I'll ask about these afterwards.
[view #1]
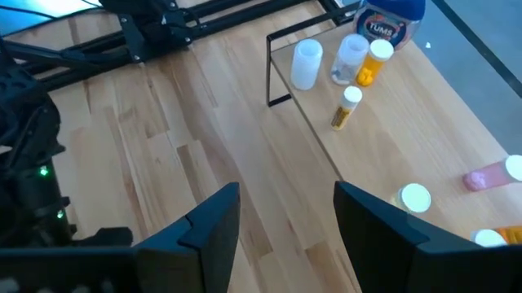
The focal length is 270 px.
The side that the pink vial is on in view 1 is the right.
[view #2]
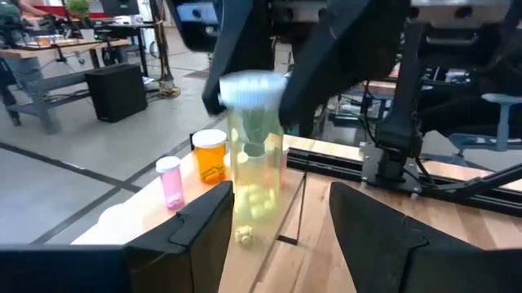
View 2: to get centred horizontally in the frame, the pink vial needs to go right.
